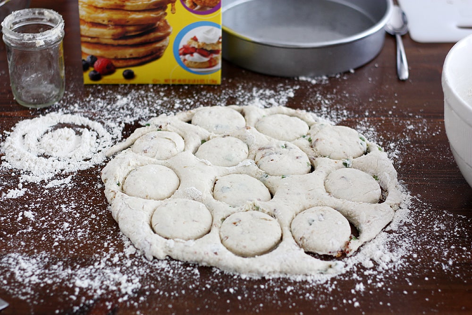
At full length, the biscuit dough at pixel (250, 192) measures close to 30 cm.
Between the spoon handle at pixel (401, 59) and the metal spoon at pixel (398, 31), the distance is 7 cm.
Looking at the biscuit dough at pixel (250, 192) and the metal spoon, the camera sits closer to the biscuit dough.
